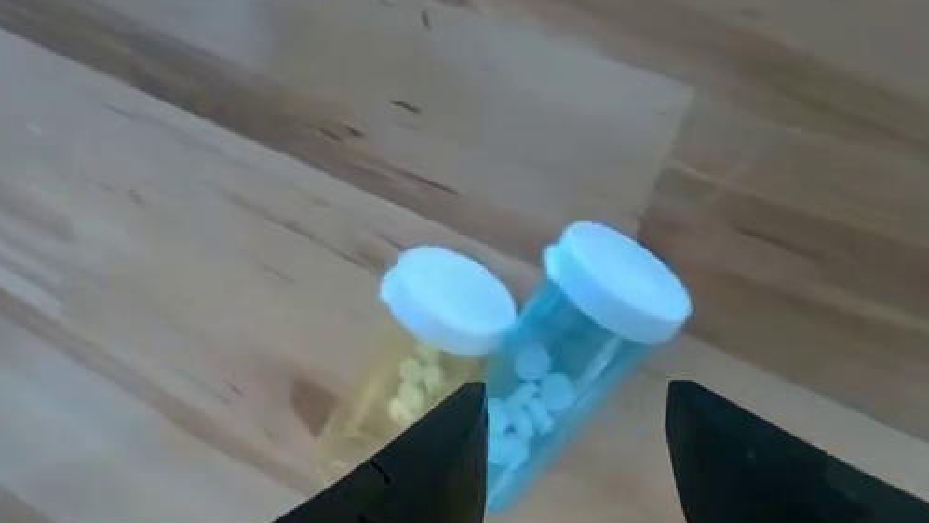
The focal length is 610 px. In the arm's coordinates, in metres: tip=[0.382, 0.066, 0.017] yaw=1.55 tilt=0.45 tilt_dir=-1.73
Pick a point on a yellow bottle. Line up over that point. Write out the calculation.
Yellow bottle: at (410, 369)
Where the gripper would land: (614, 373)
Error right in the image ≈ -0.052 m
Error up in the image ≈ -0.009 m
Image right, in the arm's axes = (cos(yaw), sin(yaw)) = (cos(1.55), sin(1.55)) = (0.021, 1.000)
Image up, in the arm's axes = (-sin(yaw), cos(yaw)) = (-1.000, 0.021)
Move = error right × image right + error up × image up = -0.052 × (0.021, 1.000) + (-0.009) × (-1.000, 0.021) = (0.008, -0.052) m
Target = tip + move = (0.382, 0.066) + (0.008, -0.052) = (0.390, 0.014) m
Length of the move = √(0.008² + (-0.052)²) = 0.053 m
Lined up before moving (within 0.02 m)? 0.053 ≥ 0.02, so no
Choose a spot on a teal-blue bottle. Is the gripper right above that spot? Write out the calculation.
Teal-blue bottle: at (563, 369)
Where the gripper would land: (614, 373)
Error right in the image ≈ -0.010 m
Error up in the image ≈ 0.001 m
Image right, in the arm's axes = (cos(yaw), sin(yaw)) = (cos(1.55), sin(1.55)) = (0.021, 1.000)
Image up, in the arm's axes = (-sin(yaw), cos(yaw)) = (-1.000, 0.021)
Move = error right × image right + error up × image up = -0.010 × (0.021, 1.000) + 0.001 × (-1.000, 0.021) = (-0.001, -0.010) m
Target = tip + move = (0.382, 0.066) + (-0.001, -0.010) = (0.381, 0.056) m
Length of the move = √((-0.001)² + (-0.010)²) = 0.010 m
Lined up (within 0.02 m)? 0.010 < 0.02, so yes
